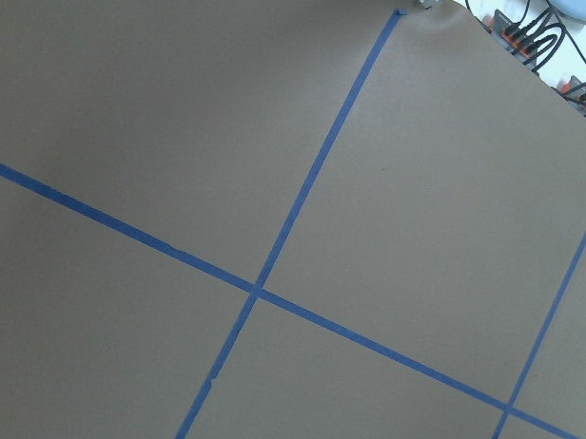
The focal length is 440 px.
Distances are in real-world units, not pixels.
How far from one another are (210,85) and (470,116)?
0.314 m

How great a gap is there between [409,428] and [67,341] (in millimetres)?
403

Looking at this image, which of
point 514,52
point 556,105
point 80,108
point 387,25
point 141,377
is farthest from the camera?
point 514,52

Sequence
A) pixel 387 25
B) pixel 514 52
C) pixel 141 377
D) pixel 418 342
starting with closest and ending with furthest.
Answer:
1. pixel 141 377
2. pixel 387 25
3. pixel 418 342
4. pixel 514 52

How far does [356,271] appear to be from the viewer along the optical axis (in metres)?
0.504

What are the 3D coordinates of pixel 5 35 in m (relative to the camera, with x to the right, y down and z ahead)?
(-0.249, -0.160, 0.384)

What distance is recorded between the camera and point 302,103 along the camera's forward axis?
0.472 meters

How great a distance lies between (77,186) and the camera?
0.409 meters

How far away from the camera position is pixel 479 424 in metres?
0.575

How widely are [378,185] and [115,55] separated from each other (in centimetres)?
30.1

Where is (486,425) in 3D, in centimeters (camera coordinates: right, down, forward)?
(25.6, 27.2, 57.9)

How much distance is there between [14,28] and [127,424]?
381mm

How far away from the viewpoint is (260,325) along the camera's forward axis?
47.2cm

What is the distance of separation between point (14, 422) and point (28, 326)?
3.54 inches

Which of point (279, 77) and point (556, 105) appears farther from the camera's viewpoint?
point (556, 105)

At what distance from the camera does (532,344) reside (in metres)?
0.595

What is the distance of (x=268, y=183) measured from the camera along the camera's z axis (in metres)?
0.466

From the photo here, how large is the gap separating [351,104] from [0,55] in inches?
13.21

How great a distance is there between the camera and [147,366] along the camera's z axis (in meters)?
0.437

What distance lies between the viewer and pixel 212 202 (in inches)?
17.66

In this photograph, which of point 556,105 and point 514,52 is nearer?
point 556,105

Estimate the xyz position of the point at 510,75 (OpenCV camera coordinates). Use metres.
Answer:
(0.273, -0.181, 0.555)
